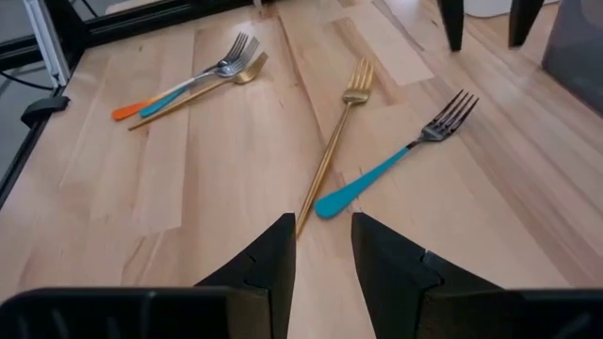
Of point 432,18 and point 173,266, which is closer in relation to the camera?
point 173,266

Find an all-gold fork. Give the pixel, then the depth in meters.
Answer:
(335,139), 0.282 meters

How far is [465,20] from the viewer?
37.8 cm

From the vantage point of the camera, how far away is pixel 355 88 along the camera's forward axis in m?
0.326

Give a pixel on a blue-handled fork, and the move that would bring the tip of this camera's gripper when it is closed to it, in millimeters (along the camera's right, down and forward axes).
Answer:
[391,162], offset (67, -26, 148)

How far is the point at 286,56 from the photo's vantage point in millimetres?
396

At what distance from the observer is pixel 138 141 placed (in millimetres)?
337

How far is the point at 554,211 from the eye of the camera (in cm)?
21.1

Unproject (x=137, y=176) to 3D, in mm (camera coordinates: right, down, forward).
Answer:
(-161, 5, 303)

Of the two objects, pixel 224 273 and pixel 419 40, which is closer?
pixel 224 273

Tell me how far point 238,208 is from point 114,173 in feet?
0.495

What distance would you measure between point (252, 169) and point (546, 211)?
0.753 feet

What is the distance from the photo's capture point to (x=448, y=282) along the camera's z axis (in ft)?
0.200

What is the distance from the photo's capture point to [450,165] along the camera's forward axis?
249 mm

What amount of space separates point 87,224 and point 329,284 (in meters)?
0.225

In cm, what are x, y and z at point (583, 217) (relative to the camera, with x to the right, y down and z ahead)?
(19.3, 3.1, 20.5)

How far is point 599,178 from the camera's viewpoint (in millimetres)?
220

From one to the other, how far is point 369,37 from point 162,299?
415mm

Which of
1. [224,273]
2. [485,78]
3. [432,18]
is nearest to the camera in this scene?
[224,273]
